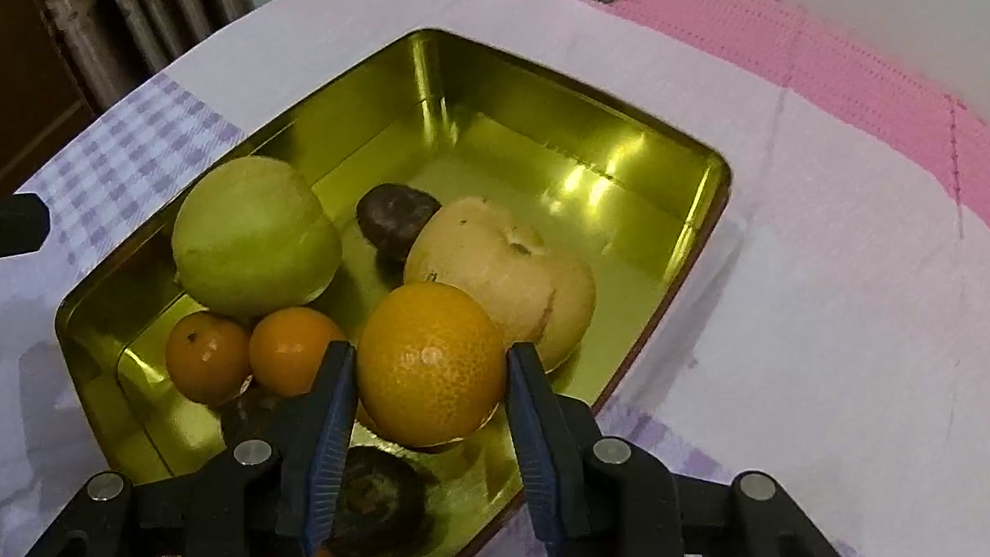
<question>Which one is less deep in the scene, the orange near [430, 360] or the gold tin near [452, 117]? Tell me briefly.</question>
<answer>The orange, by the look of it.</answer>
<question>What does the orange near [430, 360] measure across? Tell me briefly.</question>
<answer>About 33 mm across.</answer>
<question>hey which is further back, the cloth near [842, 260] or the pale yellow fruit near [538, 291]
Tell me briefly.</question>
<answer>The cloth is more distant.</answer>
